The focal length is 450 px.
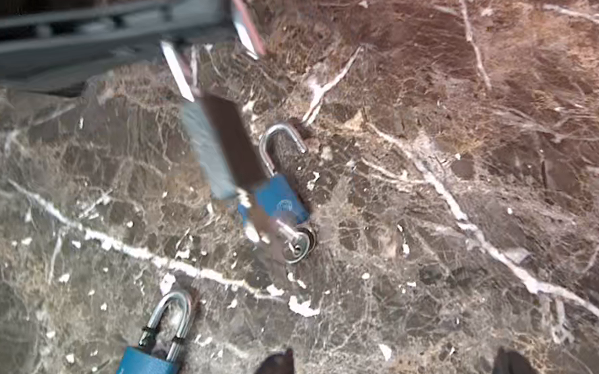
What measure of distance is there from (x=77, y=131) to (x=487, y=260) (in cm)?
35.5

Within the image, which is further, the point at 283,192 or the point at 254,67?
the point at 254,67

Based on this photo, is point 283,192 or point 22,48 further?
point 283,192

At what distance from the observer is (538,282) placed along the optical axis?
0.24 meters

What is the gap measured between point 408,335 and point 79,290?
0.24 meters

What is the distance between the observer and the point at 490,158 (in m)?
0.27

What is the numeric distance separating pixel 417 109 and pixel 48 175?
12.27 inches

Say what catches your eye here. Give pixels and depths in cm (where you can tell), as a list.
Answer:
- key [176,68]
- small black padlock [225,146]: 13.0 cm

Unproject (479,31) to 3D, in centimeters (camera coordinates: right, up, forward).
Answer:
(13.1, 10.5, 30.3)

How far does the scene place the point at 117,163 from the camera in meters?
0.40

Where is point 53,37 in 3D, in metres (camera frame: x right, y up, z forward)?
(-0.063, 0.038, 0.130)

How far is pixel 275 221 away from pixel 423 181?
0.323 ft

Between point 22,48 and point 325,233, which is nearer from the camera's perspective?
point 22,48

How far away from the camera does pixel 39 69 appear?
5.74 inches

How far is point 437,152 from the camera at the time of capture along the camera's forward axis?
289mm

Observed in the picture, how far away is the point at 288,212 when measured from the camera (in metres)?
0.31

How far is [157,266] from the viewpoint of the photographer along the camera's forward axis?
0.35 metres

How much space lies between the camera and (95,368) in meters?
0.34
